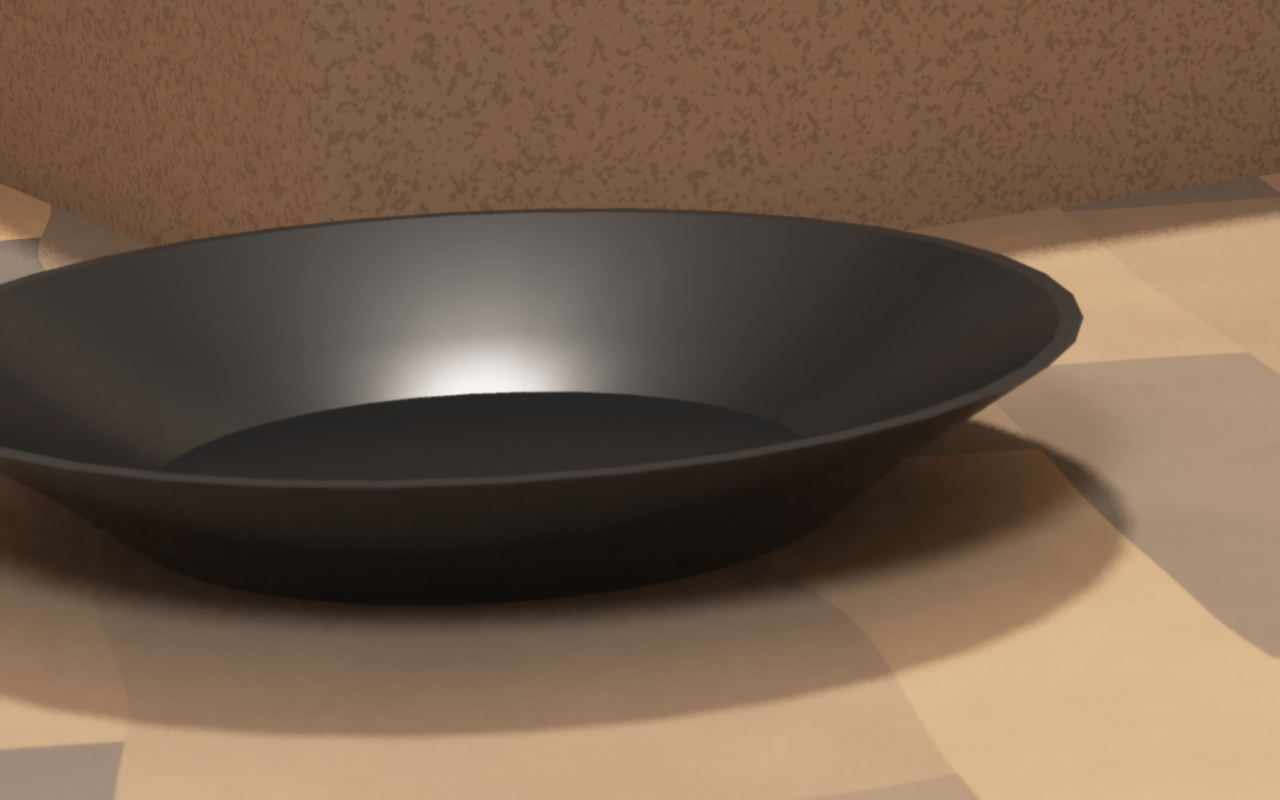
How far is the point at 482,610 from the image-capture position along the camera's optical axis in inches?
19.93

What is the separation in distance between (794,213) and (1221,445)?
0.154 m

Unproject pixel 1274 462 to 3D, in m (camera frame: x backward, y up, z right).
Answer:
(-0.559, -0.009, 0.086)

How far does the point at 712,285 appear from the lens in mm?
608

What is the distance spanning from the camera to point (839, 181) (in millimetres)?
711

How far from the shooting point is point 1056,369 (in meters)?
0.616

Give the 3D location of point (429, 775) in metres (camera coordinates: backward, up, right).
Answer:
(-0.447, -0.041, -0.023)

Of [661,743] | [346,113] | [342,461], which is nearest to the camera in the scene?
[661,743]

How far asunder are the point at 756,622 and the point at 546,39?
20.3 centimetres

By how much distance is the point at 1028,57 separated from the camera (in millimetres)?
725

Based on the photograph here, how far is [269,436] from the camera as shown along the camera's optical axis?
1.899ft

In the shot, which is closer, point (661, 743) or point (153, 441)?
point (661, 743)

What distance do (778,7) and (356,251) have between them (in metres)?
0.113

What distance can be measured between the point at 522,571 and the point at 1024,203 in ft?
0.823

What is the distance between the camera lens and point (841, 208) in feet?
2.337

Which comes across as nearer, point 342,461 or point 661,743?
point 661,743

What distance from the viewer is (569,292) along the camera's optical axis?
2.013ft

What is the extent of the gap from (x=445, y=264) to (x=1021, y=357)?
0.382 ft

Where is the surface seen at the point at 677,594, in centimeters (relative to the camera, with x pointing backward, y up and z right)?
(-51.0, -2.4, 0.5)

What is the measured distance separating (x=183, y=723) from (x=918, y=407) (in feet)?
0.420

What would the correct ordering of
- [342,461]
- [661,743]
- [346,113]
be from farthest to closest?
[346,113] > [342,461] > [661,743]

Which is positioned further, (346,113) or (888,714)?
(346,113)

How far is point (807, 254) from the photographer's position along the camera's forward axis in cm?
60.5
